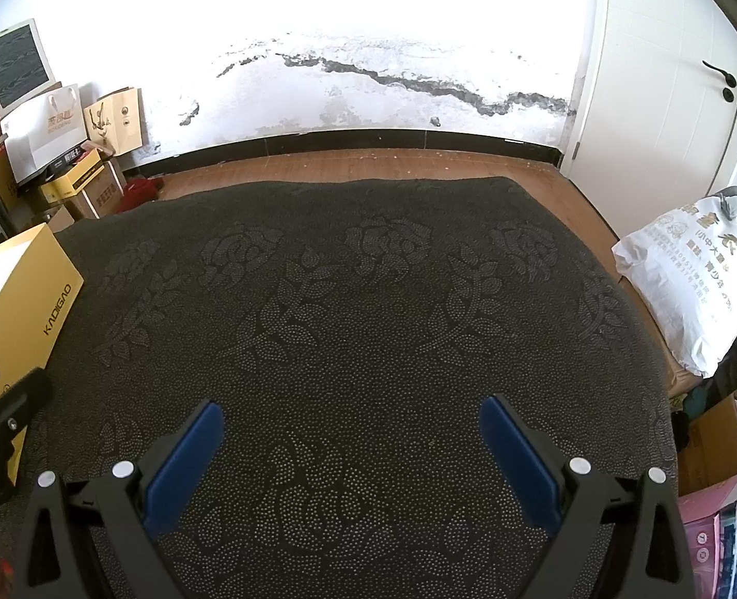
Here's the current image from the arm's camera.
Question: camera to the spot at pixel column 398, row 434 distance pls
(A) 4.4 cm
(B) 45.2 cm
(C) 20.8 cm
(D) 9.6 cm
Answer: C

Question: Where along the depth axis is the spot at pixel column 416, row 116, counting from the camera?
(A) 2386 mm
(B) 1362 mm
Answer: B

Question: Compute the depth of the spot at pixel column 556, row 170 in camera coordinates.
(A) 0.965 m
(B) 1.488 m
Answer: B

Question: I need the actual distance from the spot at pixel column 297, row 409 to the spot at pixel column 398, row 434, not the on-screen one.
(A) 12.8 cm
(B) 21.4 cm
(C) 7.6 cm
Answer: C

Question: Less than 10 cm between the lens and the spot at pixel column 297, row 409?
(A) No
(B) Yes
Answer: A

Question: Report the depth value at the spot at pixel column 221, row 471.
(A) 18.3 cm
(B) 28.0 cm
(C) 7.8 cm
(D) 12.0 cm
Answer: A

